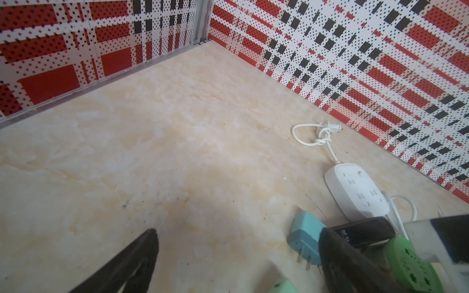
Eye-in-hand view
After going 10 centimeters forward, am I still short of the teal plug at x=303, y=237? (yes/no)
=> No.
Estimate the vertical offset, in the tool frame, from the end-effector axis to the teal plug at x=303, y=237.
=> Down 9.9 centimeters.
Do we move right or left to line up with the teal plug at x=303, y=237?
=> right
